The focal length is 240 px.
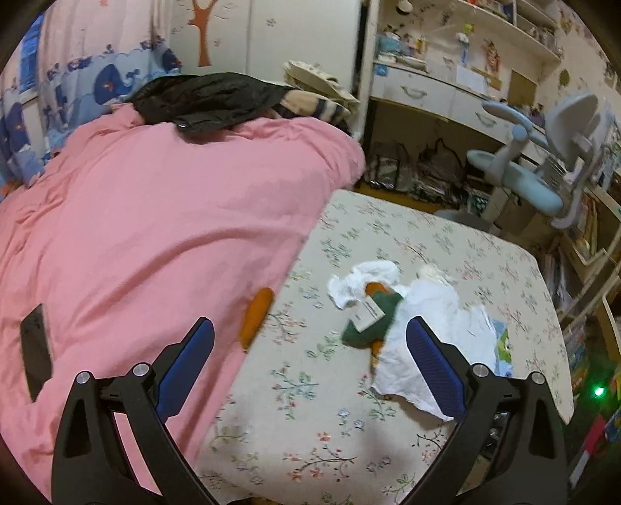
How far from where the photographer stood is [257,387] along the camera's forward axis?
0.631 feet

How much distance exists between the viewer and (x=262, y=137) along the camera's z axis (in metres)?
0.565

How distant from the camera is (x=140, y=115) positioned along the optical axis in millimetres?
734

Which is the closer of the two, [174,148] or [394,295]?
[394,295]

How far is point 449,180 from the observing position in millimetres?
1384

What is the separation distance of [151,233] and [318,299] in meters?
0.209

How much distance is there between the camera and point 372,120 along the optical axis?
1.261 metres

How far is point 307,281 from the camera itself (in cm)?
29.5

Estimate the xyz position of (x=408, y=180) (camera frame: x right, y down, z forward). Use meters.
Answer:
(0.653, -0.477, 1.422)

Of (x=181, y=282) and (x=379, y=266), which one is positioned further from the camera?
(x=379, y=266)

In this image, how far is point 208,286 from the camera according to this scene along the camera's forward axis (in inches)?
8.76

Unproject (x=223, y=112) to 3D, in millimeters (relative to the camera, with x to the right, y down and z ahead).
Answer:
(-237, -393, 554)

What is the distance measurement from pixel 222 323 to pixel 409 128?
5.767 ft

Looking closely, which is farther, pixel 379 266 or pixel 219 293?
pixel 379 266

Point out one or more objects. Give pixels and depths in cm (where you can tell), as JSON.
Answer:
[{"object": "pink cover", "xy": [155, 218], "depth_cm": 25.1}, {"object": "white paper", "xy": [439, 334]}, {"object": "dark phone", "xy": [35, 354]}, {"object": "crumpled white tissue", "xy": [361, 278], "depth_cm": 29.6}, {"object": "table", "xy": [446, 249], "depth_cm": 37.5}, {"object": "grey-blue desk chair", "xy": [543, 163]}]

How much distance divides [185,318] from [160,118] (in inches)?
35.60

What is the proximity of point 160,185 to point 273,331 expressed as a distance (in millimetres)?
280

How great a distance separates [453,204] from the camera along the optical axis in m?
1.420
